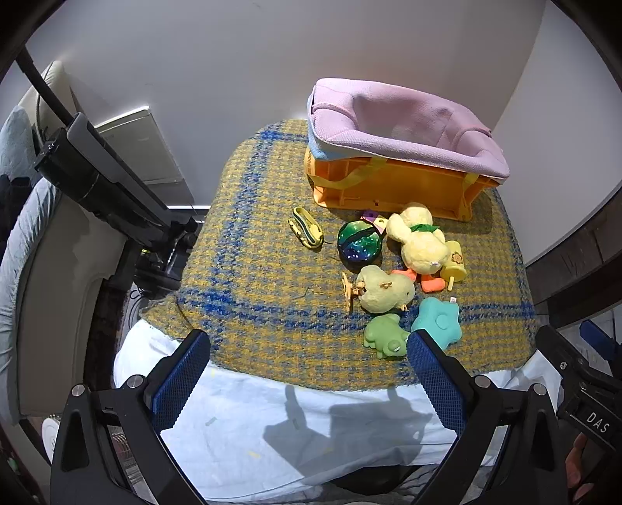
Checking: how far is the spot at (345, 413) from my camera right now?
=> About 246 mm.
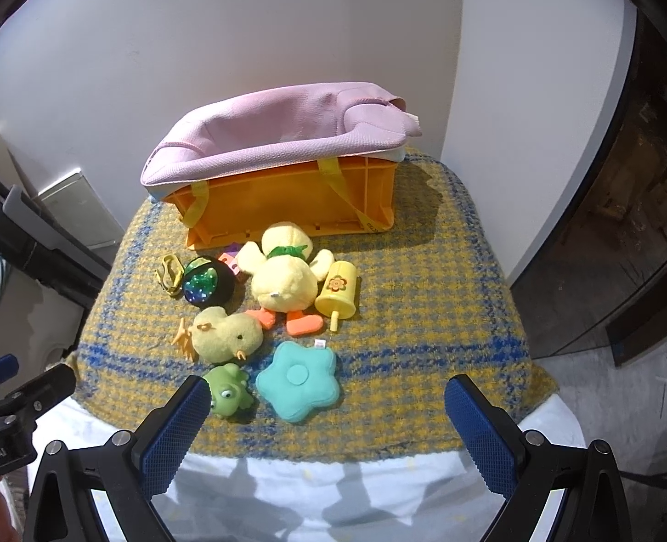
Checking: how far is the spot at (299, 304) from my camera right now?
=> About 301 mm.
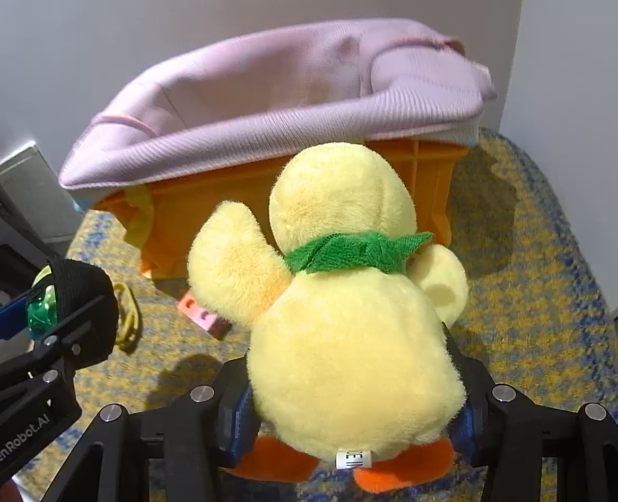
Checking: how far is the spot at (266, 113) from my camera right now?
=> About 321 mm.
